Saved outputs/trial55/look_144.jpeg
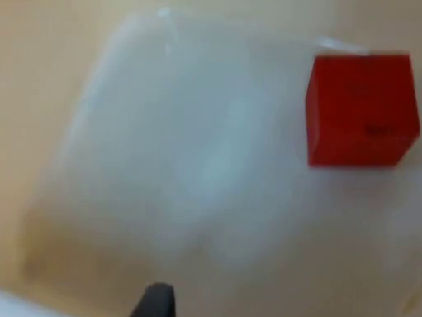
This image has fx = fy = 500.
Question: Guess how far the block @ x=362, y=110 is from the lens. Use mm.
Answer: Looking through the camera, the block @ x=362, y=110 is about 254 mm away.

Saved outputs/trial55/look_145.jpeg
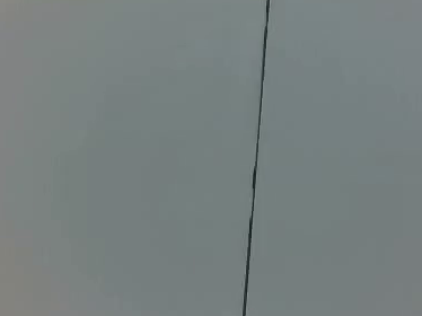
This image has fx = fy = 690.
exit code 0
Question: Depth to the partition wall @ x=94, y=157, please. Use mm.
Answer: The partition wall @ x=94, y=157 is at a depth of 634 mm.

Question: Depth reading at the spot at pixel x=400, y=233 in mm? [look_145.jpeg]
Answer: In camera coordinates, the spot at pixel x=400, y=233 has a depth of 602 mm.

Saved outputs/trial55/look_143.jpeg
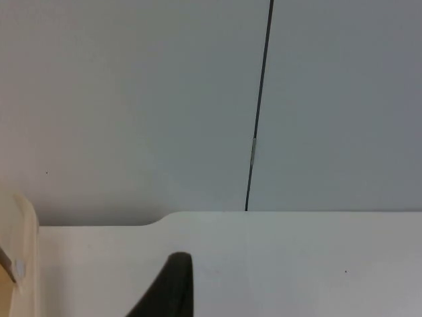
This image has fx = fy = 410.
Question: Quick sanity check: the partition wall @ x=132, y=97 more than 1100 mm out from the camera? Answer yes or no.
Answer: no

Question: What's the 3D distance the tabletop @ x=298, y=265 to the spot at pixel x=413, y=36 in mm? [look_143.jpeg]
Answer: The vector from the tabletop @ x=298, y=265 to the spot at pixel x=413, y=36 has a length of 323 mm.

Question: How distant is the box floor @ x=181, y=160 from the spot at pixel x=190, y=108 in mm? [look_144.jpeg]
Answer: The estimated distance from the box floor @ x=181, y=160 to the spot at pixel x=190, y=108 is 34 mm.

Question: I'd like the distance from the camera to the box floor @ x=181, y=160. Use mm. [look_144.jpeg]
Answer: The estimated depth of the box floor @ x=181, y=160 from the camera is 303 mm.

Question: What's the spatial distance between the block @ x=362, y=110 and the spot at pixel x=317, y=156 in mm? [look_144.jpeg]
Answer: Straight-line distance, the block @ x=362, y=110 to the spot at pixel x=317, y=156: 36 mm.

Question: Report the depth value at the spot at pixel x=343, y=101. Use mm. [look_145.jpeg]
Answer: From the lens, the spot at pixel x=343, y=101 is about 609 mm away.

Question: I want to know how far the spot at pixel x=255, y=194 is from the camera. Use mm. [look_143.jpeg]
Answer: Seen from the camera, the spot at pixel x=255, y=194 lies at a depth of 624 mm.

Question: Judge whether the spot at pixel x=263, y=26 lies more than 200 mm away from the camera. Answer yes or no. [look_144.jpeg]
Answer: yes

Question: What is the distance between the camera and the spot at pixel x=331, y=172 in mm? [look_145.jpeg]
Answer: The spot at pixel x=331, y=172 appears at a camera distance of 609 mm.

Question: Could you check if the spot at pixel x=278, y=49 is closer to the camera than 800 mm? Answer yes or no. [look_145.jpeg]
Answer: yes

